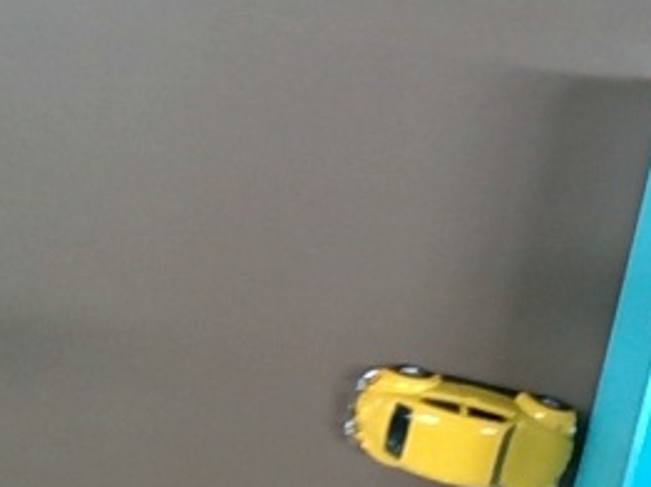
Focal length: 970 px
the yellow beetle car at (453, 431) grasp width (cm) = 5
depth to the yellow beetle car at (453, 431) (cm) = 44
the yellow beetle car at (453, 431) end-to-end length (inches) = 4
